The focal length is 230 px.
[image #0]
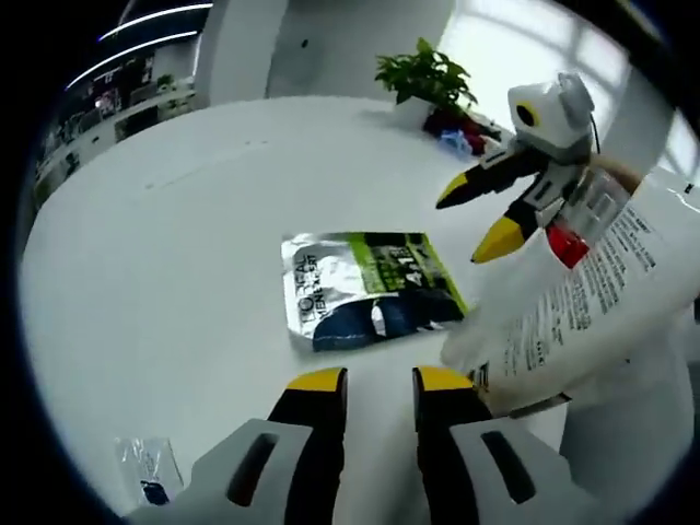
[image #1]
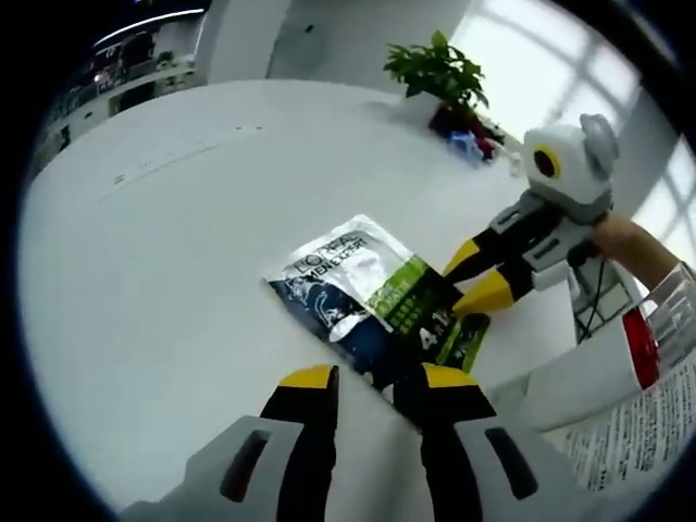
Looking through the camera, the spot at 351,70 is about 171.1 centimeters away.
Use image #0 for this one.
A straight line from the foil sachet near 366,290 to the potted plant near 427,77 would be 81.0 centimeters long.
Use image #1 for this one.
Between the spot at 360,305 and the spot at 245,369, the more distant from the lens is the spot at 360,305.
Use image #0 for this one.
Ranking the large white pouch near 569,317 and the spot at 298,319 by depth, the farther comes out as the spot at 298,319.
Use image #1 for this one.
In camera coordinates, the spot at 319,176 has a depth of 24.2 centimeters.
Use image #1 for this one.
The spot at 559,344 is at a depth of 22.0 centimeters.
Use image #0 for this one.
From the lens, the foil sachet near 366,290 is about 18.9 centimeters away.
